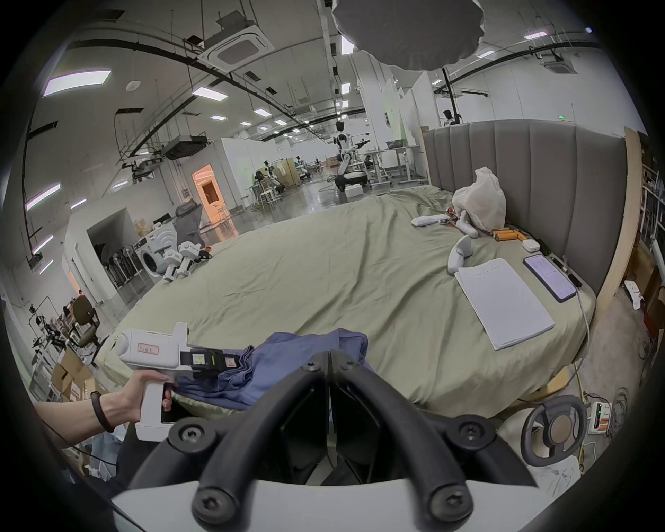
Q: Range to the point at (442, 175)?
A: About 2.9 feet
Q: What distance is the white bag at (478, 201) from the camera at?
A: About 1.5 feet
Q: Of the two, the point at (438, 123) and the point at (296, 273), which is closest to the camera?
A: The point at (296, 273)
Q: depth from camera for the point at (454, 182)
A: About 2.6 feet
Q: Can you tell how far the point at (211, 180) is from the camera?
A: About 20.0 feet
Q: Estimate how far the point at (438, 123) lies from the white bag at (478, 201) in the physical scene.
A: About 7.9 feet
